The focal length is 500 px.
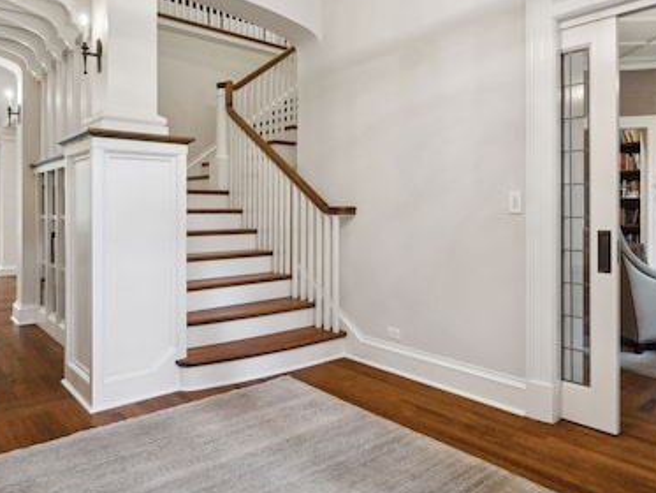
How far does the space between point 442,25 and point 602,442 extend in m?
2.53

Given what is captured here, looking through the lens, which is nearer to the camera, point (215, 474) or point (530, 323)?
point (215, 474)

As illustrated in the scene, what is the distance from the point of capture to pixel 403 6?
337 cm

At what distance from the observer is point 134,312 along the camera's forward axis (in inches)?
118

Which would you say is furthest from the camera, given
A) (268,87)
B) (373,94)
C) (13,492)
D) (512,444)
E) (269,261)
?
(268,87)

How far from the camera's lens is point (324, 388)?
10.9ft

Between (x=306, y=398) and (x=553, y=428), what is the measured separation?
1.36 metres

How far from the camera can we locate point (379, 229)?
146 inches

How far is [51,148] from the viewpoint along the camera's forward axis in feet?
15.4

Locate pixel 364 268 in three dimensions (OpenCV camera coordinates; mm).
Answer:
(277, 155, 3852)

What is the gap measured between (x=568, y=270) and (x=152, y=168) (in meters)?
2.48

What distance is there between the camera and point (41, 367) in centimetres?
366

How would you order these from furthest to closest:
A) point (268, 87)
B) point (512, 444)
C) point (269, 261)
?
1. point (268, 87)
2. point (269, 261)
3. point (512, 444)

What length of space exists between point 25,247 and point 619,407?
515 centimetres

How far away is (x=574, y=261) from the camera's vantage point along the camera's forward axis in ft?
9.02

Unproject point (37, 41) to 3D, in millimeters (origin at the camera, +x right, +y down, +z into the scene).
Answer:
(-2605, -1842, 4256)

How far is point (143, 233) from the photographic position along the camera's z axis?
118 inches

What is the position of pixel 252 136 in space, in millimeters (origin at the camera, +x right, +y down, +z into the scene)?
(-712, -1039, 4568)

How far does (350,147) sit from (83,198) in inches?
77.0

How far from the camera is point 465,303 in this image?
3189mm

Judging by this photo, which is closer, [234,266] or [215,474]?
[215,474]

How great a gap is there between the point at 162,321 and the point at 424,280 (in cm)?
172

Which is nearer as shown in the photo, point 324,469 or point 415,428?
point 324,469
